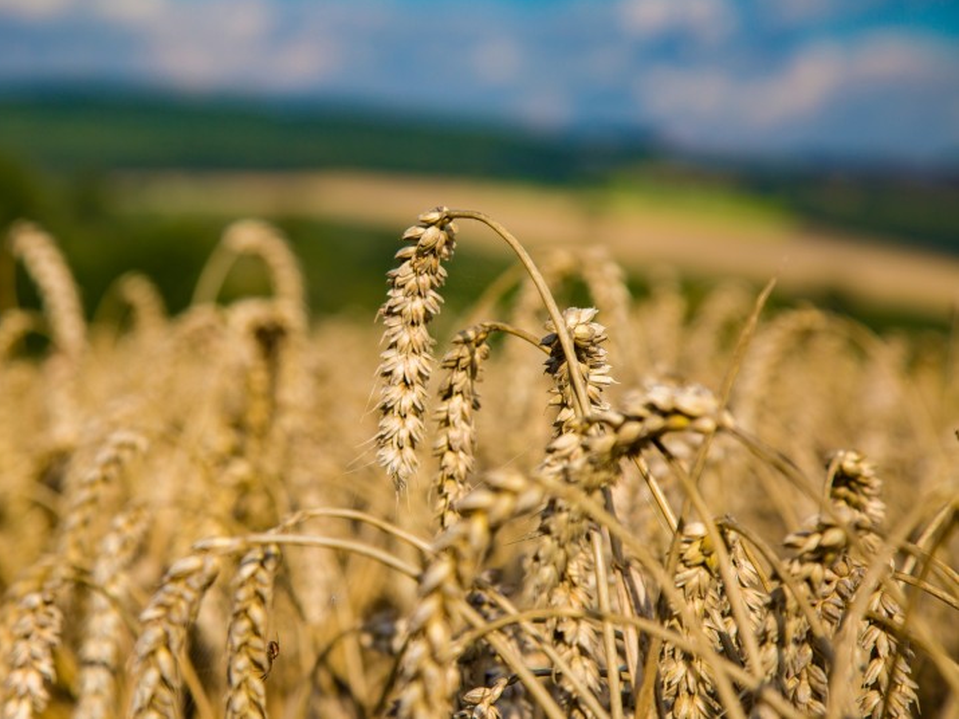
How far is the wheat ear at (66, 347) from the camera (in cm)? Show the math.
Opposite edges: (22, 221), (72, 443)
Physical span: about 30.7 cm
Apparent span = sqrt((72 - 22)^2 + (443 - 221)^2) = 228 px
Focal length: about 2290 px
Distance from the camera = focal length * physical span / apparent span = 2290 * 30.7 / 228 = 308.3 cm
